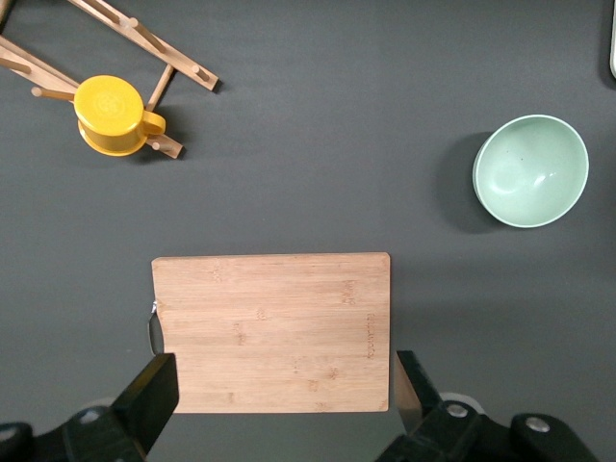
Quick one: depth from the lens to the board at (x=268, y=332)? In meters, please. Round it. 0.53 m from the camera.
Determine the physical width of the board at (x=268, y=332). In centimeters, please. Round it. Probably around 33 cm.
